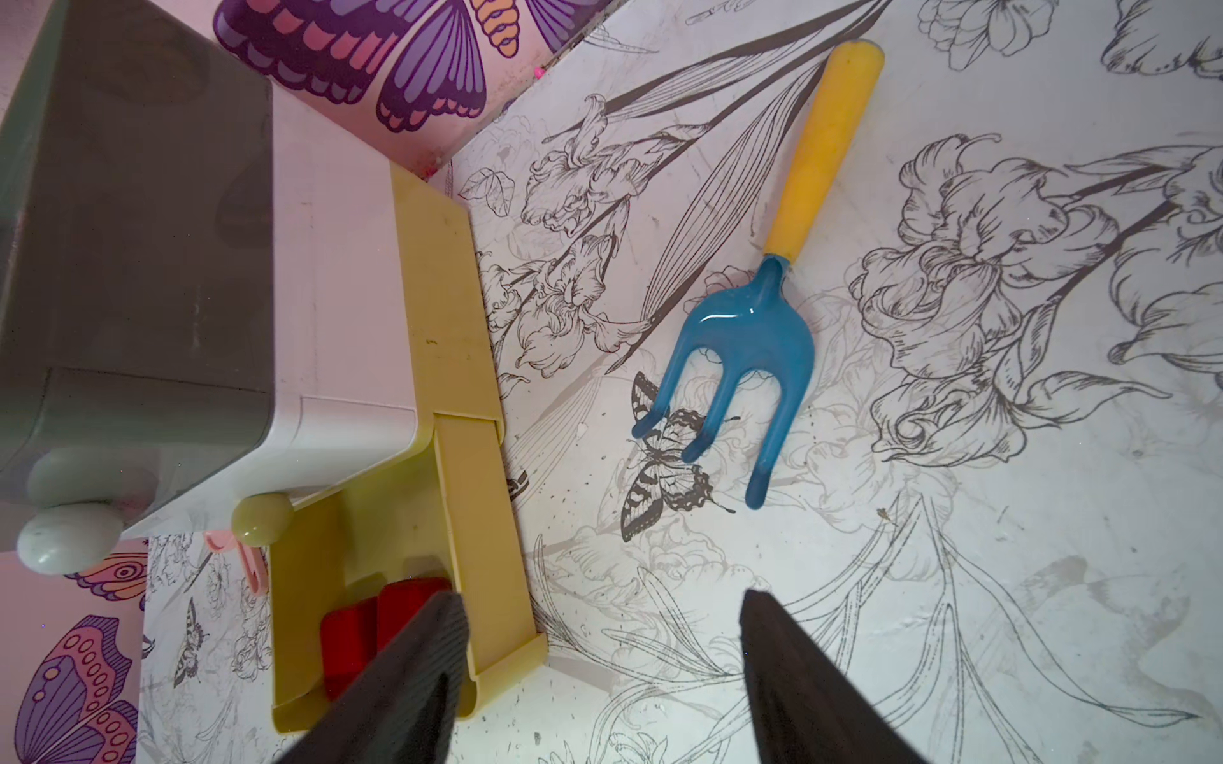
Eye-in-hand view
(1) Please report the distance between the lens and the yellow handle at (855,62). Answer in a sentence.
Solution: The yellow handle at (855,62) sits 20.5 centimeters from the camera.
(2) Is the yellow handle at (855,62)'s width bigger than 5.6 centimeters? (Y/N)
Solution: N.
